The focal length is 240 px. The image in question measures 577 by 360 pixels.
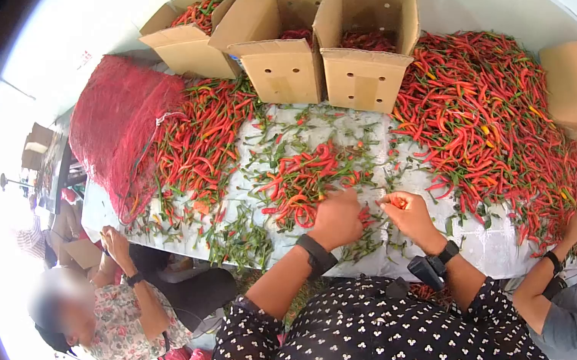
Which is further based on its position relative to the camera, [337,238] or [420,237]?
[337,238]

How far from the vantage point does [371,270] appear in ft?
1.45

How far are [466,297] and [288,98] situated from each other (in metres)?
0.55

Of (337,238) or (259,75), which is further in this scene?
(259,75)

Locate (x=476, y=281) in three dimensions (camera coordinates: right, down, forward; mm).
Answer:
(283, 154, 247)

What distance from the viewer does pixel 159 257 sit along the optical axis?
94.7 cm

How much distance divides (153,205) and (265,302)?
1.558ft

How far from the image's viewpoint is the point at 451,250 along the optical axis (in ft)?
0.96

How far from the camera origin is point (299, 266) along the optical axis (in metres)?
0.35

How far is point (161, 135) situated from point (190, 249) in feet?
1.08

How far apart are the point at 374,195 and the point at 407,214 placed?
0.422 feet

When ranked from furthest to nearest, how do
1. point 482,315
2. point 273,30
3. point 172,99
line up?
1. point 172,99
2. point 273,30
3. point 482,315

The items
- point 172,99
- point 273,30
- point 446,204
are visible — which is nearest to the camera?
point 446,204

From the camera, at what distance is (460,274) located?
0.27 meters

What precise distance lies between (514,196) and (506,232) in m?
0.10

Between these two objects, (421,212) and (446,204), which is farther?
(446,204)

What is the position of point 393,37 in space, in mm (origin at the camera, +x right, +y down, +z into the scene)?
(267, -415, 524)

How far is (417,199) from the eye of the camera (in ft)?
1.16

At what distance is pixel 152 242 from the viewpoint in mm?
579

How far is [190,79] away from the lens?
661 mm

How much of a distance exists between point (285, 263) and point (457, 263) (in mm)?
278

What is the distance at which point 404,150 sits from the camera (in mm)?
493

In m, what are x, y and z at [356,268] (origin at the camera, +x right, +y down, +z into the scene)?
(0.140, 0.185, 0.451)
